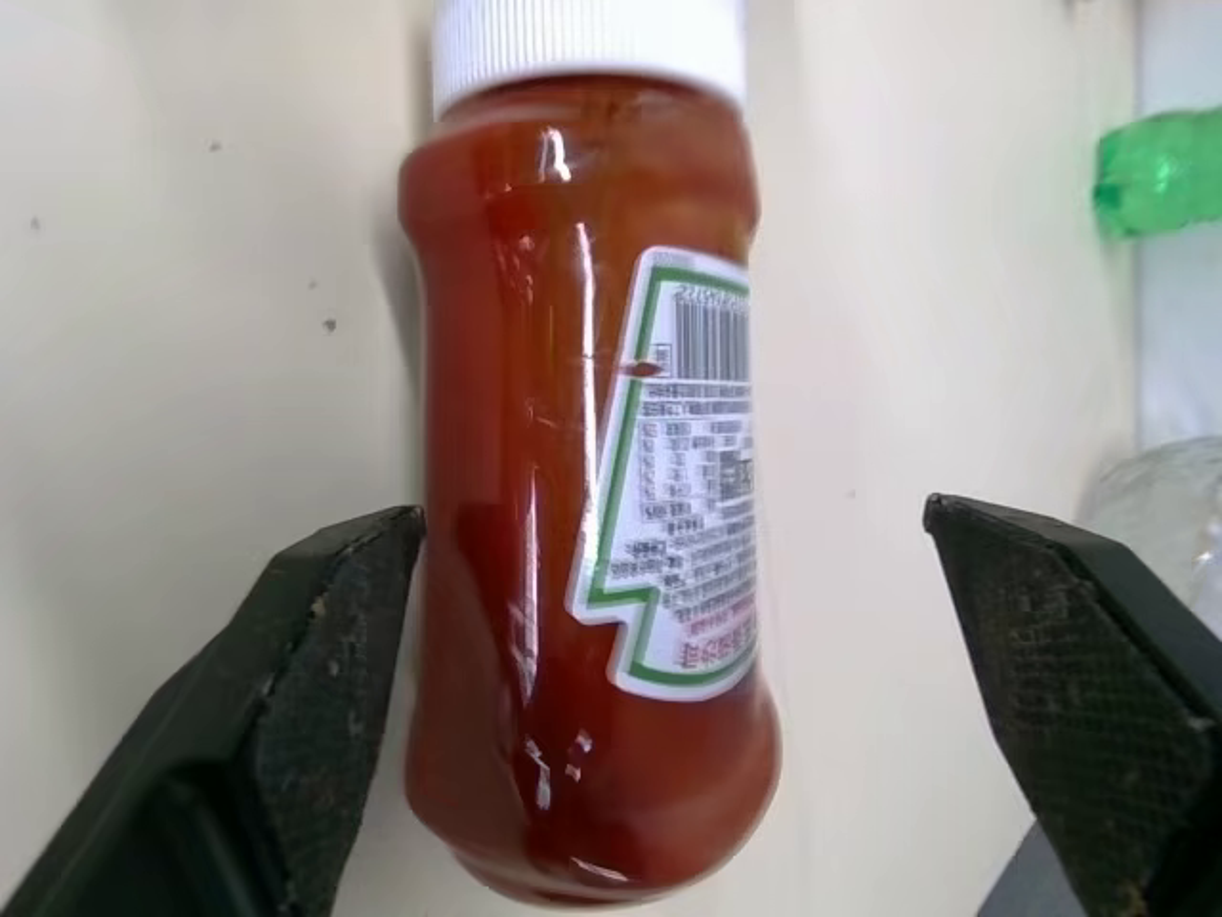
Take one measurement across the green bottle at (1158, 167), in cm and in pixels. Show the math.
Actual size ≈ 5.7 cm
Endpoints: (1158, 115), (1158, 232)
Size in pixels = 232 - 115 = 117 px
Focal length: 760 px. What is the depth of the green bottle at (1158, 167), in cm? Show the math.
Depth = focal length × actual size / size in pixels = 760 × 5.7 / 117 = 37.0 cm
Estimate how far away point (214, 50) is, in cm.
10.7
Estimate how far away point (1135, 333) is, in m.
0.463
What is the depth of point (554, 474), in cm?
10.2
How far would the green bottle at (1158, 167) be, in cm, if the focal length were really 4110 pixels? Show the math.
Depth = focal length × actual size / size in pixels = 4110 × 5.7 / 117 = 200.2 cm
